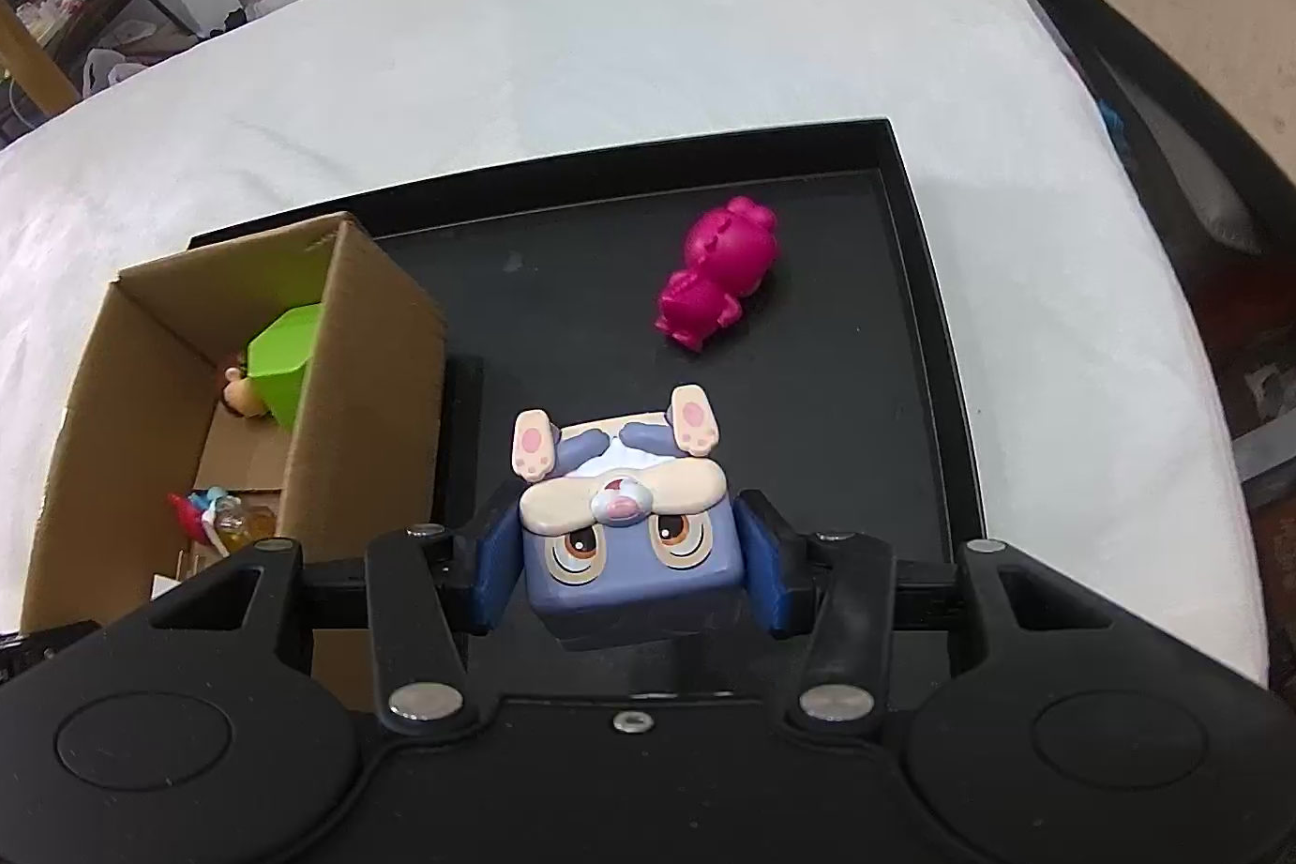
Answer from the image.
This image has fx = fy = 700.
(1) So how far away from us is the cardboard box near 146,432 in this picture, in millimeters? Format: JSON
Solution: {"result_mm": 271}
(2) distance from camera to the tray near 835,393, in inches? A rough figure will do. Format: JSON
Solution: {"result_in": 10}
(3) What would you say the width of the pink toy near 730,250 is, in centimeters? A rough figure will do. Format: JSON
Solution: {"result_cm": 3}
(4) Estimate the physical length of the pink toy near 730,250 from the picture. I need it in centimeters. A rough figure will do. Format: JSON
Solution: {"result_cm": 6}
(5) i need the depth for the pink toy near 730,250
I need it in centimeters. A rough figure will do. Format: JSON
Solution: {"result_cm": 27}
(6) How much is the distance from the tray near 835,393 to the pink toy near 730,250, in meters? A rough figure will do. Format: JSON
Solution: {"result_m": 0.07}
